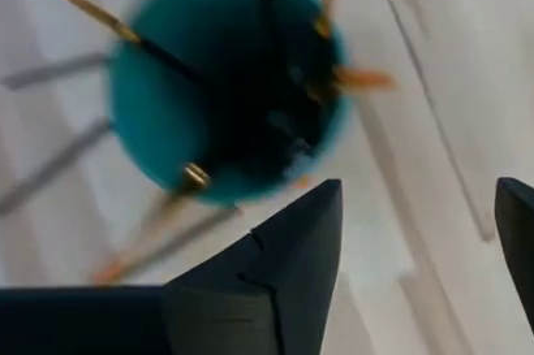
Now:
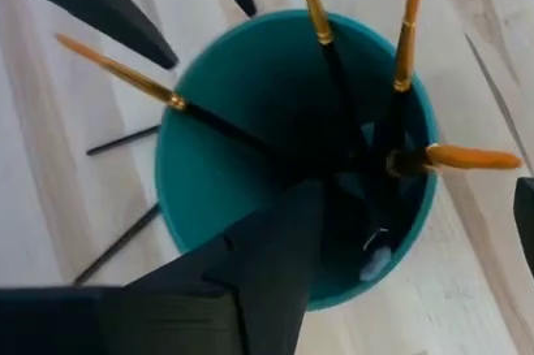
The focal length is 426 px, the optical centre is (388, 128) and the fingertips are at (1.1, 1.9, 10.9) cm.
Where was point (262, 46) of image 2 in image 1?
out of view
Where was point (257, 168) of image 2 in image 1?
[198, 99]
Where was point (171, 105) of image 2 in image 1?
[127, 40]
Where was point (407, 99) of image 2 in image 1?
[330, 40]
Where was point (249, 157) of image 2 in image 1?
[190, 93]
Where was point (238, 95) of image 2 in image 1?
[183, 35]
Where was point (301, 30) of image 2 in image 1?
out of view
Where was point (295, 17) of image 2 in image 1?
out of view
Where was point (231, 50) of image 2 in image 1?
out of view
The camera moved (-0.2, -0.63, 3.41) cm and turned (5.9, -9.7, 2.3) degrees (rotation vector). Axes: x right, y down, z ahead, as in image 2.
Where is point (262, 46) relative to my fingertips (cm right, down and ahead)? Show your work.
Match in image 1: out of view, so can't triangulate
Estimated depth ≈ 13.7 cm
Right of the camera = (x - centre x) × depth / focal length = (262 - 388) × 13.7 / 426 = -4.1 cm
Down from the camera = (y - centre y) × depth / focal length = (46 - 128) × 13.7 / 426 = -2.6 cm
Offset = (right, down, depth) - fingertips = (-4.1, -2.6, 13.7) - (1.1, 1.9, 10.9) = (-5.2, -4.5, 2.8) cm
Would the fingertips close on that exact spot? no
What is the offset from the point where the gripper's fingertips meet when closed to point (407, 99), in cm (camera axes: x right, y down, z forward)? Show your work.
Match in image 1: (330, 40)
Lens distortion: small, but there's too little parallax to triangulate reliably
Estimated depth ≈ 12.0 cm
Right of the camera = (x - centre x) × depth / focal length = (407 - 388) × 12.0 / 426 = 0.5 cm
Down from the camera = (y - centre y) × depth / focal length = (99 - 128) × 12.0 / 426 = -0.8 cm
Offset = (right, down, depth) - fingertips = (0.5, -0.8, 12.0) - (1.1, 1.9, 10.9) = (-0.6, -2.7, 1.1) cm
Would the fingertips close on that exact spot? no
